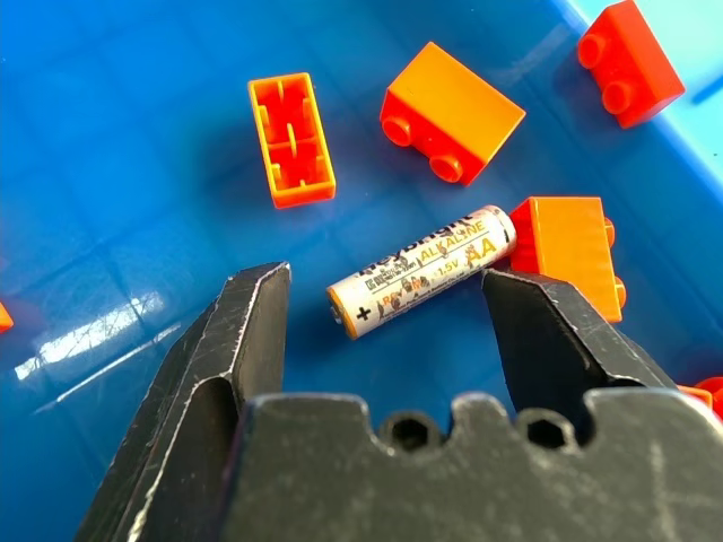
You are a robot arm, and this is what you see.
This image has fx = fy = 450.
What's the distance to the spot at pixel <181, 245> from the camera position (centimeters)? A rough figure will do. roughly 12 centimeters
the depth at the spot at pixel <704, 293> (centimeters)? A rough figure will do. roughly 13 centimeters
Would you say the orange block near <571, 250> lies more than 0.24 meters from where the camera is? no
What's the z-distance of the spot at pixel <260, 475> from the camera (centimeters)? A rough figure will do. roughly 5 centimeters
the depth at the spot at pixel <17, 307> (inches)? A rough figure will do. roughly 5 inches
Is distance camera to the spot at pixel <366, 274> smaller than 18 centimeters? yes
